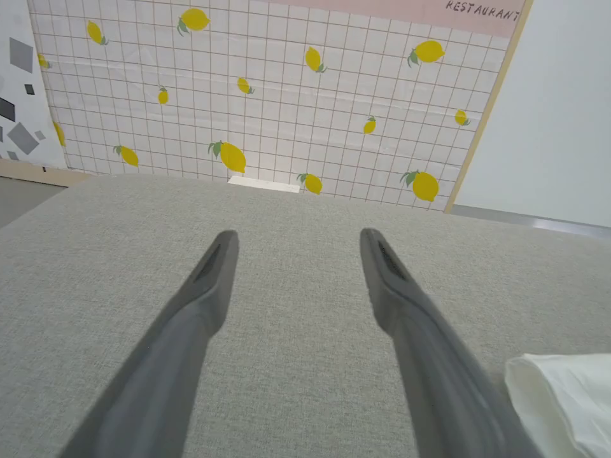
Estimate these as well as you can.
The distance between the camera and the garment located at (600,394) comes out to 20.5 centimeters.
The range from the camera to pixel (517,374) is 22.8 centimeters.
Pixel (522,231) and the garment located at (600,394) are 28.2 centimeters apart.
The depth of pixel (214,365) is 21.5 centimeters.
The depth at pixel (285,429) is 18.9 centimeters.
